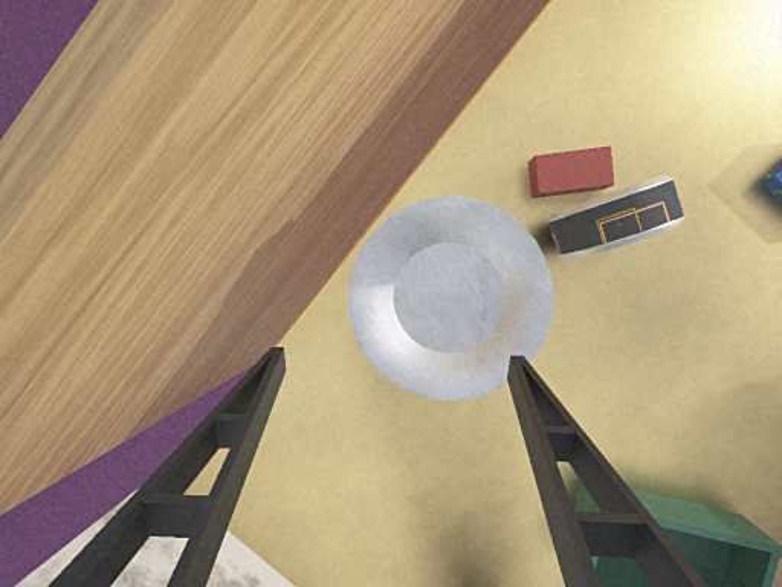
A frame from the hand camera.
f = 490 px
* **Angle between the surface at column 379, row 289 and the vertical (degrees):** 63
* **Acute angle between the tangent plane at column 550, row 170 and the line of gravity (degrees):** 90
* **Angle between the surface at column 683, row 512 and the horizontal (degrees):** 90
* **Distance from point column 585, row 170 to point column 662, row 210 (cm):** 7.5
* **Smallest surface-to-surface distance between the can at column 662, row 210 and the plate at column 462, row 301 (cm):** 1.1
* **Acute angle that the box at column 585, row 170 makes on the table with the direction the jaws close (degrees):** 8
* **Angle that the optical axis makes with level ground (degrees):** 85
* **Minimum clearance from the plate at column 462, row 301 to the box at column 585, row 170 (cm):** 2.4
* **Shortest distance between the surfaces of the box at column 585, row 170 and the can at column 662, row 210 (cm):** 0.5
